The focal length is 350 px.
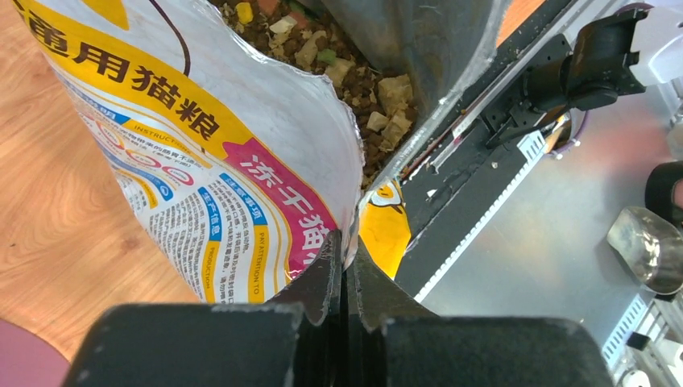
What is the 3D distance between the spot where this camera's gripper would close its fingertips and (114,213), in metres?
0.272

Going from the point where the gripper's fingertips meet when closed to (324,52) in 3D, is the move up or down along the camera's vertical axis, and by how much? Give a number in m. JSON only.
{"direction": "up", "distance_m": 0.108}

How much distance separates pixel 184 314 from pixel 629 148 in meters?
0.758

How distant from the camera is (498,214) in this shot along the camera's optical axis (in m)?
0.487

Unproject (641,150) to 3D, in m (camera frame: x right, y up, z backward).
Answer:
(0.517, 0.082, -0.605)

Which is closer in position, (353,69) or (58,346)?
(353,69)

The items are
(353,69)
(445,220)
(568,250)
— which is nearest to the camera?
(353,69)

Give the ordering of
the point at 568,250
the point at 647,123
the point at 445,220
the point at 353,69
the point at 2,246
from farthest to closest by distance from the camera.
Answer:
the point at 647,123 → the point at 568,250 → the point at 445,220 → the point at 2,246 → the point at 353,69

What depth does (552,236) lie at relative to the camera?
20.81 inches

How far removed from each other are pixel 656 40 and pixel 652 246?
1.418 feet

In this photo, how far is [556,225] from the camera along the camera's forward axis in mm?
531

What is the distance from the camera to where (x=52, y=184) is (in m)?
0.300

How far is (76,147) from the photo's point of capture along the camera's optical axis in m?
0.306

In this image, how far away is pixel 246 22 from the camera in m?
0.218

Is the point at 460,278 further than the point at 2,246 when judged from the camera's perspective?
Yes

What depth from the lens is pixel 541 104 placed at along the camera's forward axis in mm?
474

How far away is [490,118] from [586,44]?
129 mm

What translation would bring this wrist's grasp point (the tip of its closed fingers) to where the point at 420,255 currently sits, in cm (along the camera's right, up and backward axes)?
(9.4, -5.7, -29.0)

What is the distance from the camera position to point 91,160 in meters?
0.310

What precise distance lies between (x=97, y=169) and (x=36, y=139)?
0.050m

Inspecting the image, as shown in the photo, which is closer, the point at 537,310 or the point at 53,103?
the point at 53,103

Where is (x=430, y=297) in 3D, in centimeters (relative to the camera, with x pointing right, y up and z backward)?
(10.6, -13.0, -44.8)

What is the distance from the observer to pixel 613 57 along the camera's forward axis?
14.16 inches

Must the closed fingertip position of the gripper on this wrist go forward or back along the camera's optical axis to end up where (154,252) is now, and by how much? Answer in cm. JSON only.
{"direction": "forward", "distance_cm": 18.1}

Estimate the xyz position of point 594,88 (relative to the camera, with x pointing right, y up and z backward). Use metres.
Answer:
(0.278, 0.123, -0.389)

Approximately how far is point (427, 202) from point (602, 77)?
234mm

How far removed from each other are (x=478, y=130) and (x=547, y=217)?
182 mm
